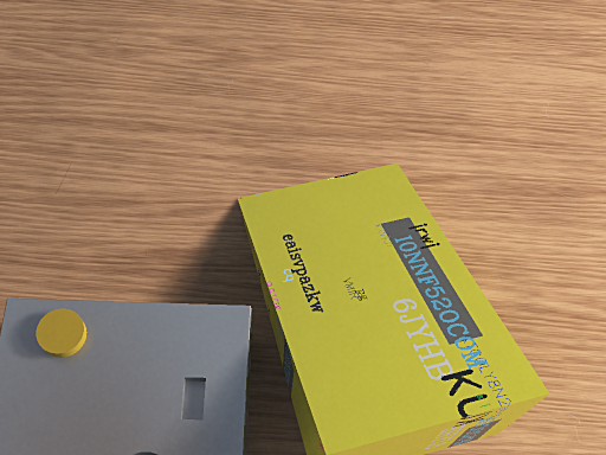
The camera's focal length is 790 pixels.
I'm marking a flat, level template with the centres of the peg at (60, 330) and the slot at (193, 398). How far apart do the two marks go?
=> 6.9cm
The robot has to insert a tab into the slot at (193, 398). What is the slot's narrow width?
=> 1.0cm
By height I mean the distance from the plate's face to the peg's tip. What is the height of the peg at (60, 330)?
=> 0.6cm
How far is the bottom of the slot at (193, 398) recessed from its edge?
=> 0.6cm
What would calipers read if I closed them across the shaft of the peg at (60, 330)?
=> 2.2cm
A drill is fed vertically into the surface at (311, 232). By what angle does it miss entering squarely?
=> 26 deg
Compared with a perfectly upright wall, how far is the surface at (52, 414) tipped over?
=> 90 deg
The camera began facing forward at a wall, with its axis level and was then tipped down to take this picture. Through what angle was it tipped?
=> 64 deg
